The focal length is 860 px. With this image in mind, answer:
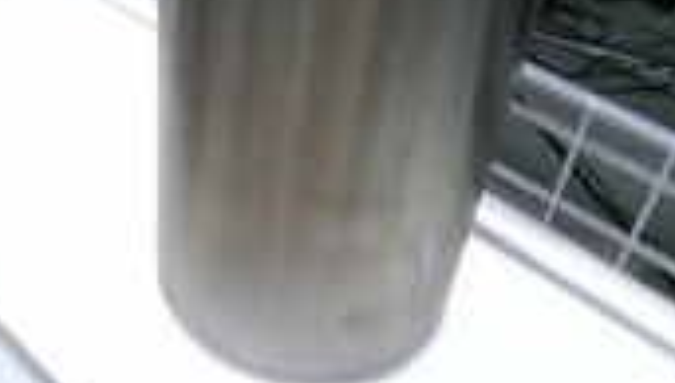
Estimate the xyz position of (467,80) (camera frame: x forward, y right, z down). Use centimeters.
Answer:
(17.7, 2.5, -2.2)

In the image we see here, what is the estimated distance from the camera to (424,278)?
0.215 m

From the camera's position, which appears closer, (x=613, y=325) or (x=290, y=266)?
(x=290, y=266)

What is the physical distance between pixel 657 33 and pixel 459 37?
2.187m

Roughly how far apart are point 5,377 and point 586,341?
0.990ft

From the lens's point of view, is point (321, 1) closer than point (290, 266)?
Yes

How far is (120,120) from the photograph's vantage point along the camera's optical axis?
30.2cm

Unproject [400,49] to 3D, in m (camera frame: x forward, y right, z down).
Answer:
(0.164, 0.011, -0.027)

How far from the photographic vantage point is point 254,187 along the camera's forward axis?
187 millimetres

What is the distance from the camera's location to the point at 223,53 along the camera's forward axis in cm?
17.1

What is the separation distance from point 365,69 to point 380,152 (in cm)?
2.1

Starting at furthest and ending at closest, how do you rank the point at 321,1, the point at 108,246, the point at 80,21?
the point at 80,21 > the point at 108,246 > the point at 321,1

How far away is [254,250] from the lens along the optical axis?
0.652 feet

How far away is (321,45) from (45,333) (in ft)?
0.396

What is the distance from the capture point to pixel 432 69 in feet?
0.555

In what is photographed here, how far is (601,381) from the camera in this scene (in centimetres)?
24.8

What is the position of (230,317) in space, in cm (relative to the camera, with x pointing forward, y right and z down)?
(21.7, -2.7, 3.2)

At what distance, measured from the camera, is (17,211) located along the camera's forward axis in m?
0.260

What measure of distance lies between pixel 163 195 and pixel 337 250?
4.9 cm

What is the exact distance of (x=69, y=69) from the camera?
32.1 centimetres

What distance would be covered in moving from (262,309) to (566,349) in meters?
0.094

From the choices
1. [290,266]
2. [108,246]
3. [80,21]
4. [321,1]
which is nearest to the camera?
[321,1]
